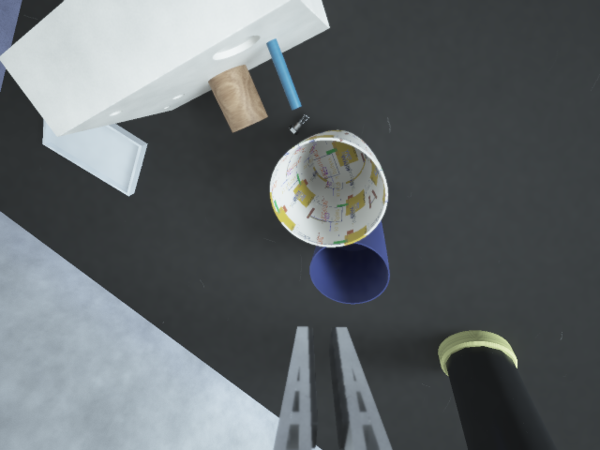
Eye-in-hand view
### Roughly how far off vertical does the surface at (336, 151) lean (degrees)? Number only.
90

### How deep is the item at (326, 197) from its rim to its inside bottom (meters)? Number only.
0.100

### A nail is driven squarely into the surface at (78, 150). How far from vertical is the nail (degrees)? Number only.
0

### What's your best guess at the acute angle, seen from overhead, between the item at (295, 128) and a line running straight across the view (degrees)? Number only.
47

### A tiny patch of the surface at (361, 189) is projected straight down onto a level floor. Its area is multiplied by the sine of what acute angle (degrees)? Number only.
10

